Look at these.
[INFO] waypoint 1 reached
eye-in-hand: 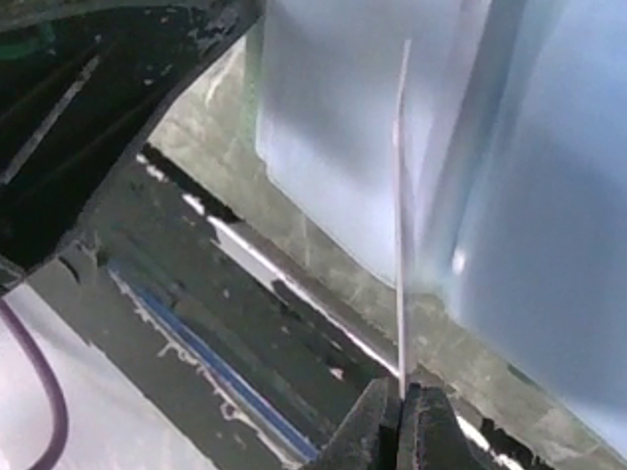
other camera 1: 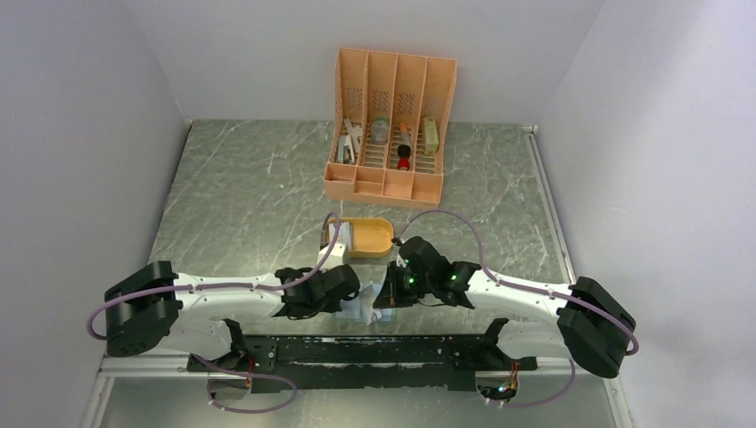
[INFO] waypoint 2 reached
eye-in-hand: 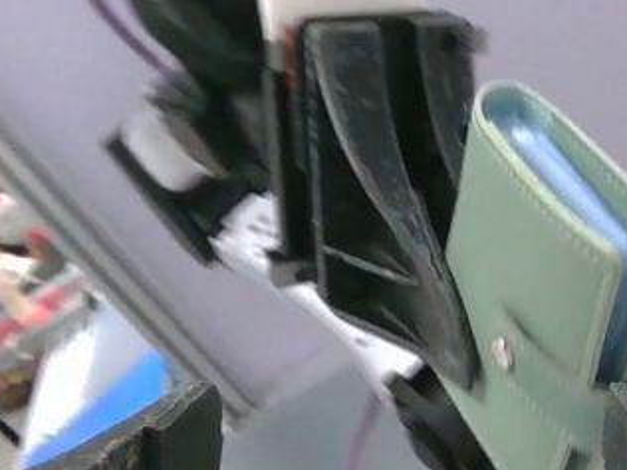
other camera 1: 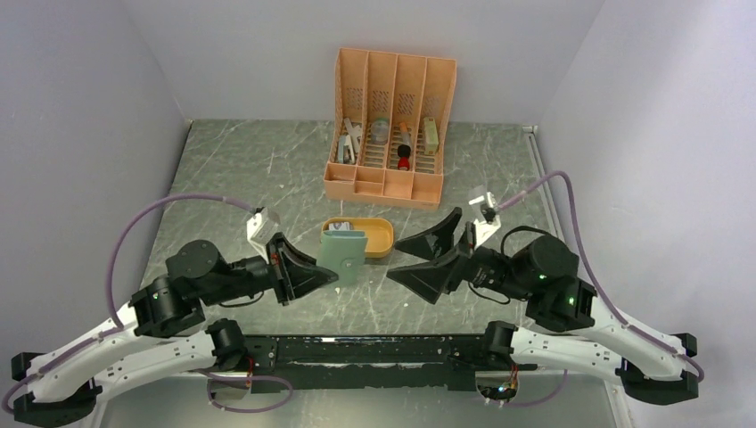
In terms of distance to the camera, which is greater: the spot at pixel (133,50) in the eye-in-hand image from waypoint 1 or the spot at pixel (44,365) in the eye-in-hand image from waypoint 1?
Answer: The spot at pixel (44,365) in the eye-in-hand image from waypoint 1.
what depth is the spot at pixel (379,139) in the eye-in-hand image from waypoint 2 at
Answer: About 0.278 metres.
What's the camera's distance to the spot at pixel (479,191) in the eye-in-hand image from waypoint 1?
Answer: About 0.176 metres.
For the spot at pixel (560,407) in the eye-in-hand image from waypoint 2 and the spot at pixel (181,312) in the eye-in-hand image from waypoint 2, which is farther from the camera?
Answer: The spot at pixel (181,312) in the eye-in-hand image from waypoint 2.
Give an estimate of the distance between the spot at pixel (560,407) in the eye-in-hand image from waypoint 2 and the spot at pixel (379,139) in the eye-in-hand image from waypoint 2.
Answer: About 0.106 metres.
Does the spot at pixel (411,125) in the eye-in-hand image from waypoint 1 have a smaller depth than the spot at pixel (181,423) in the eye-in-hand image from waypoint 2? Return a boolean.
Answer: False
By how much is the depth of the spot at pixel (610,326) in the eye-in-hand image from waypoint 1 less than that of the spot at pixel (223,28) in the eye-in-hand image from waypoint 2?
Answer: 0.190 metres.
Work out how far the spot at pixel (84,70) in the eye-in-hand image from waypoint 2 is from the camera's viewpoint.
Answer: About 0.755 metres.
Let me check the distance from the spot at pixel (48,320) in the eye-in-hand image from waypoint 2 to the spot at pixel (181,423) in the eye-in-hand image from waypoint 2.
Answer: About 1.306 metres.
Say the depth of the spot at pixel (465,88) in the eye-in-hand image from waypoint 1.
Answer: About 0.168 metres.
